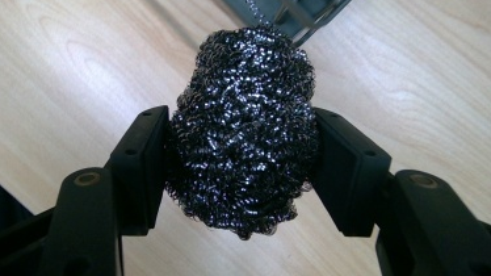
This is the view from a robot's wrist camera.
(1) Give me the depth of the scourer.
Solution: 7.8cm.
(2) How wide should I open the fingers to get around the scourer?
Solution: 4.5cm.
